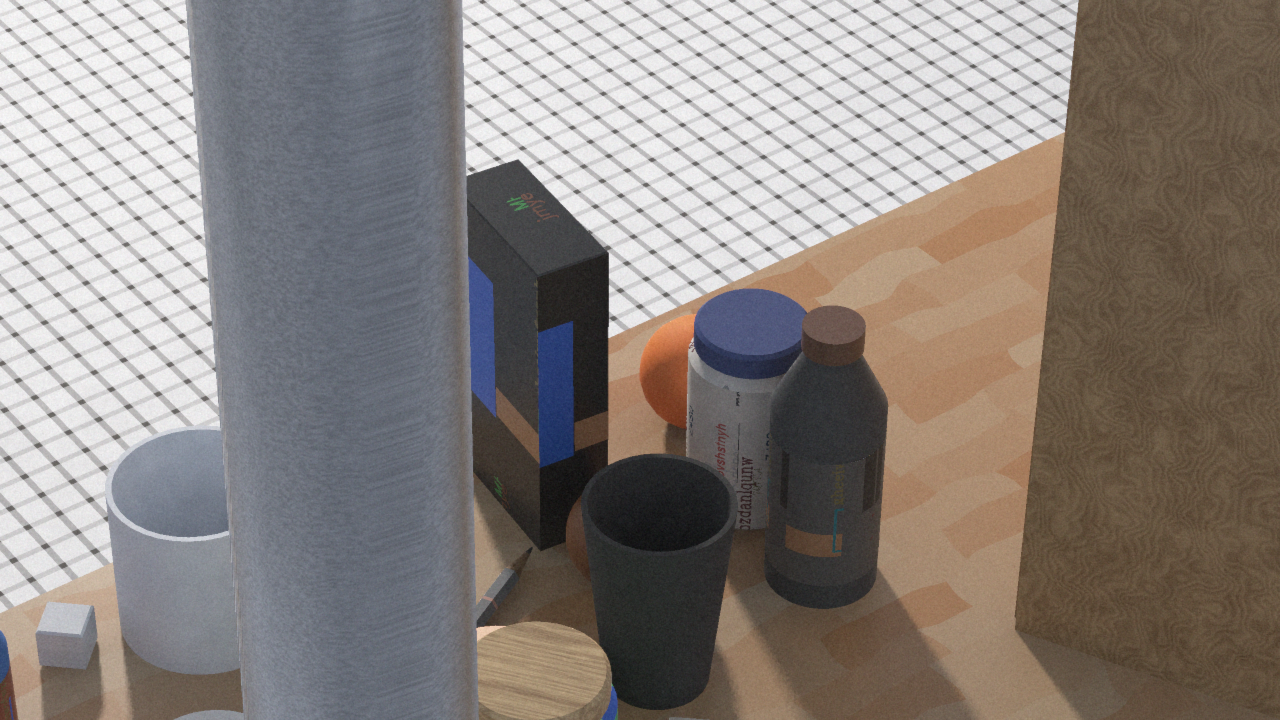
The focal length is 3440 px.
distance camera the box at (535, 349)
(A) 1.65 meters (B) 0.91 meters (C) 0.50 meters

(A)

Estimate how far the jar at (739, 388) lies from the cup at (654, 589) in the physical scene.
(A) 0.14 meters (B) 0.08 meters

(A)

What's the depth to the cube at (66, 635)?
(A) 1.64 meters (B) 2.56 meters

(A)

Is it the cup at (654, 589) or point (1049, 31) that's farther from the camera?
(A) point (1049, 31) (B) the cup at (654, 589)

(A)

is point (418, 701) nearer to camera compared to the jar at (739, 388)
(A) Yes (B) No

(A)

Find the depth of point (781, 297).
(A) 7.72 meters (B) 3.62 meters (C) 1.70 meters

(C)

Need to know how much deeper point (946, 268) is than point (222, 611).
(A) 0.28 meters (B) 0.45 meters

(A)

